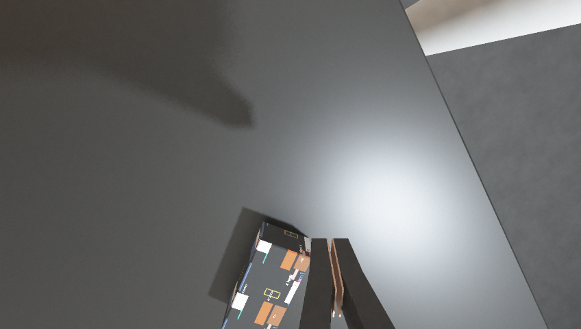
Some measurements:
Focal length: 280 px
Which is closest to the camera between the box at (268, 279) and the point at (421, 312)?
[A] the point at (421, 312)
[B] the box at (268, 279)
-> B
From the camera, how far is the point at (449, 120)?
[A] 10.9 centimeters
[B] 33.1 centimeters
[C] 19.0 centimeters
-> C
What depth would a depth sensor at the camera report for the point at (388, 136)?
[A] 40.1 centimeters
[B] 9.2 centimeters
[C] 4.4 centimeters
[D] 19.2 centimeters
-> D
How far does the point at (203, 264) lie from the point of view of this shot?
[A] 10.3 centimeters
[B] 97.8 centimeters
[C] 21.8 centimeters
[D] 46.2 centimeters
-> C
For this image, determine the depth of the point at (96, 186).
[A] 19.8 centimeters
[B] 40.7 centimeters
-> A
